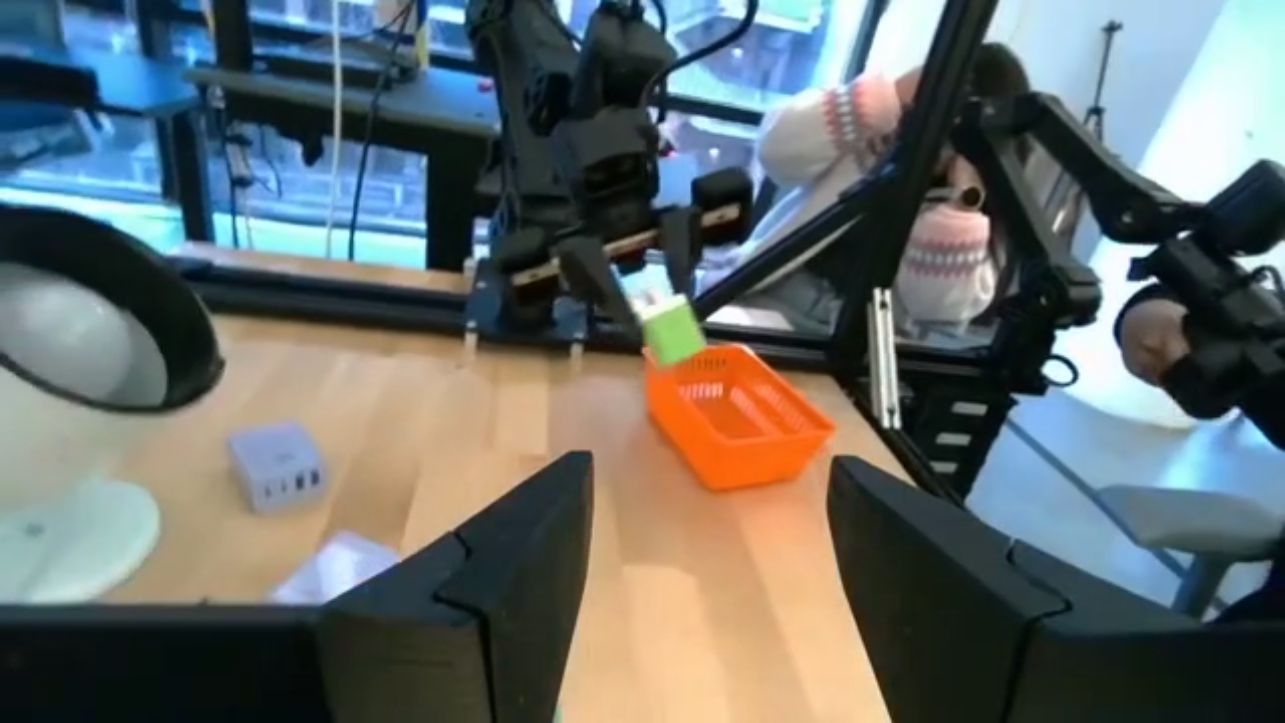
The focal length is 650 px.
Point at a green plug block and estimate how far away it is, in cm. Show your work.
Location: (667, 320)
Endpoints: (659, 303), (684, 359)
Apparent size = sqrt((684 - 659)**2 + (359 - 303)**2) = 61 px
Physical size ~ 3.9 cm
Distance = focal length * physical size / apparent size = 650 * 3.9 / 61 = 41.6 cm
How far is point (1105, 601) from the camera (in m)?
0.06
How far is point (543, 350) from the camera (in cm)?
67.3
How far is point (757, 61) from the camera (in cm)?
342.6
